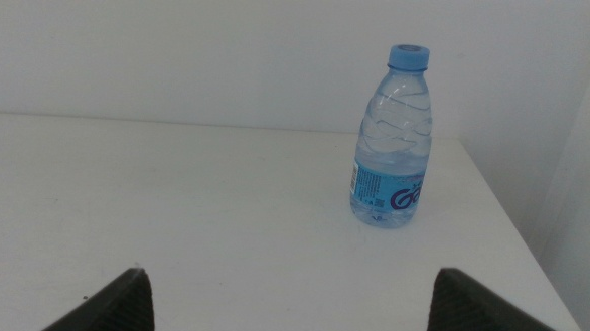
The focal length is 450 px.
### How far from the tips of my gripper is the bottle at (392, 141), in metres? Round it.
About 0.29 metres.

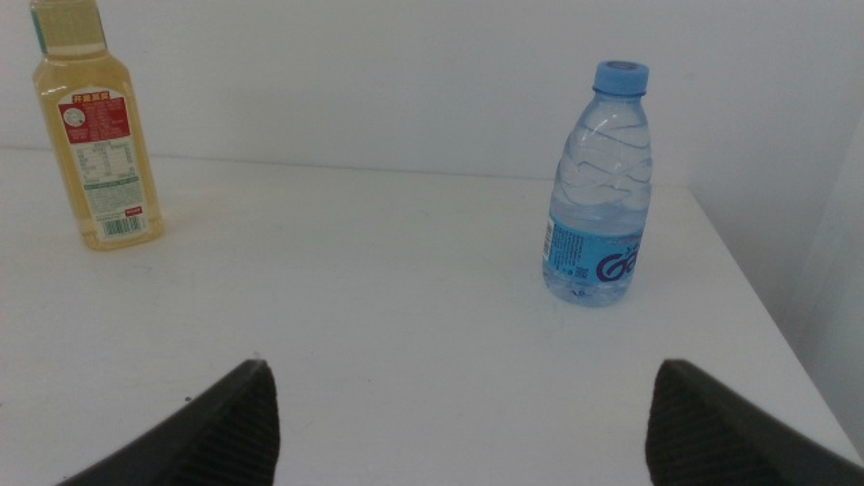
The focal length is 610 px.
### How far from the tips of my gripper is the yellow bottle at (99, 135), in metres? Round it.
About 0.41 metres.

